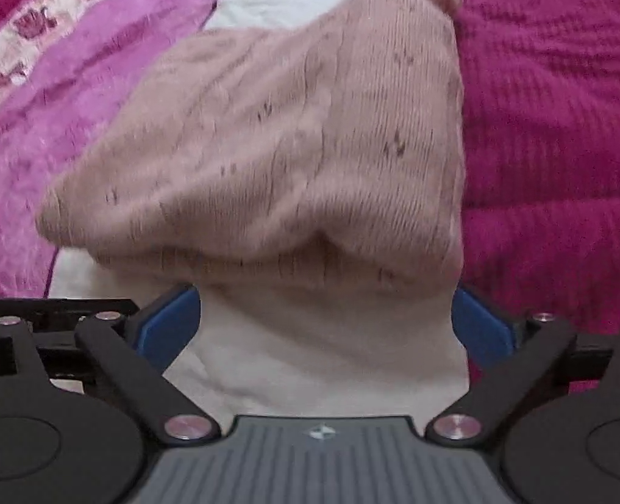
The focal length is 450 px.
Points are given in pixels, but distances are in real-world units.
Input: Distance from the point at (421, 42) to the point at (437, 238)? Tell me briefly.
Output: I get 10 centimetres.
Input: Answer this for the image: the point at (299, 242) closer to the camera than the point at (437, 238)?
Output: No
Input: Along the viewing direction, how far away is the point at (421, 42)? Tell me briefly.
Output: Its depth is about 21 centimetres.
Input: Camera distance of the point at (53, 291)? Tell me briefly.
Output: It's roughly 30 centimetres from the lens.
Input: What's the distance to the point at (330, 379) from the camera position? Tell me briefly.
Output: 21 centimetres, roughly.
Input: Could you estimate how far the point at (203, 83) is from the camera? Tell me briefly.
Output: Roughly 29 centimetres.
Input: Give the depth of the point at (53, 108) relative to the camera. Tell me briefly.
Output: It's 50 centimetres away.
